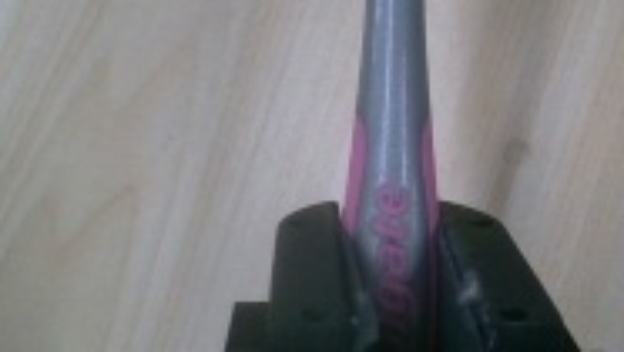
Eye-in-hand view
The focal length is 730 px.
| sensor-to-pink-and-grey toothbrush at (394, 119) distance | 8.7 cm |
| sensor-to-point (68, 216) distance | 18.5 cm |
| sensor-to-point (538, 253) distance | 16.1 cm |
